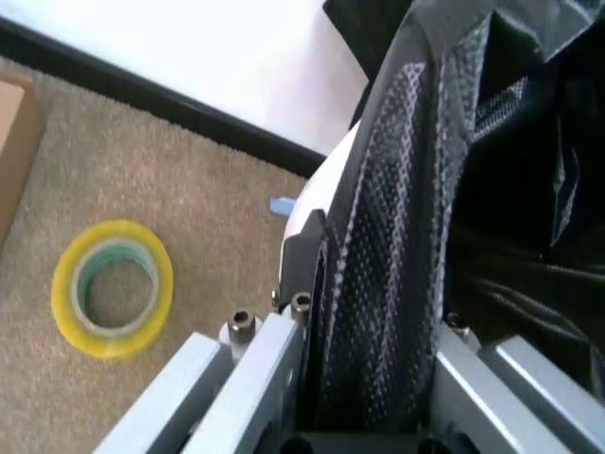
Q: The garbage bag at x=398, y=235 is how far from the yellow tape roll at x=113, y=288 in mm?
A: 404 mm
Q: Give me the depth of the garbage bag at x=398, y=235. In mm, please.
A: 76 mm
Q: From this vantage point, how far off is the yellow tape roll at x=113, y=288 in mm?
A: 380 mm
